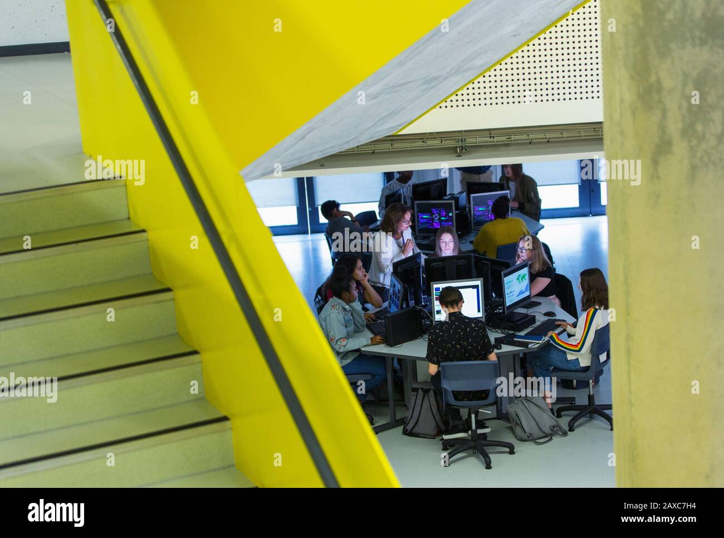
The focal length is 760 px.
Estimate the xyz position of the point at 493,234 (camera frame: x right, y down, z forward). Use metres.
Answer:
(1.49, -0.39, 8.57)

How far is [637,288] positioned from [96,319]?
201 cm

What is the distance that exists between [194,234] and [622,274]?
1.55 m

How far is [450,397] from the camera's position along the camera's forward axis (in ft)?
19.8

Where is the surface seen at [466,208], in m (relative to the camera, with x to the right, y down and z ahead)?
(1.44, -0.83, 10.42)

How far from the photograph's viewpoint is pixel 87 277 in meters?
3.13

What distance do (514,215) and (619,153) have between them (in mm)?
8261

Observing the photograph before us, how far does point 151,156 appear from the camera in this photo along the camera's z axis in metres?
2.93

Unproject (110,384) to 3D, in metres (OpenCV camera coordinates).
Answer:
(-0.88, 0.40, 2.64)

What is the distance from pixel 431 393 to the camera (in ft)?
21.4

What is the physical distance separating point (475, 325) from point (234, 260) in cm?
395

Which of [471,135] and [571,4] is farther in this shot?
[471,135]

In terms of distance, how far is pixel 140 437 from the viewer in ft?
8.17

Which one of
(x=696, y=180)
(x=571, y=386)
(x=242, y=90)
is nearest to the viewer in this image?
(x=696, y=180)

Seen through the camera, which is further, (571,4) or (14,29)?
(14,29)

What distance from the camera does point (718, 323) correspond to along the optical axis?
266 centimetres

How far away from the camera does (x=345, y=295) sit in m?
6.66

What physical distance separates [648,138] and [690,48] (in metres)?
0.30

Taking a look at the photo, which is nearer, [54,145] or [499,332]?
[54,145]

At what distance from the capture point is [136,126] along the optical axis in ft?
9.75

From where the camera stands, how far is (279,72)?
327 cm

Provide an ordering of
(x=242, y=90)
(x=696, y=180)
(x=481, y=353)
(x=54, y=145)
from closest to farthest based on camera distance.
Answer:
1. (x=696, y=180)
2. (x=242, y=90)
3. (x=54, y=145)
4. (x=481, y=353)

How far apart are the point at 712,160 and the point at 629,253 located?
1.42ft
